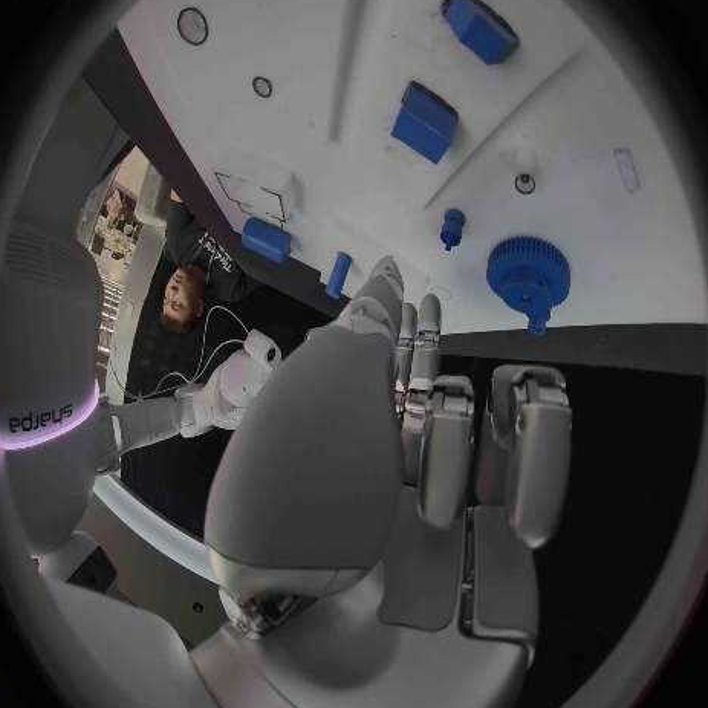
So which is further, pixel (509, 354) or pixel (526, 329)?
pixel (509, 354)
in the picture how much farther away pixel (236, 376) is than pixel (453, 167)
Measure in centimeters.
22.3 centimetres
Report the depth value at pixel (500, 318). Measure in centimeters.
18.5 centimetres
what is distance between pixel (500, 318) and pixel (509, 354)
Measure in centimeters.
13.5 centimetres
what depth is pixel (337, 198) at
Measure in centimeters.
14.9 centimetres
camera to pixel (500, 222) distance pls
Measure in centimeters.
9.5 centimetres
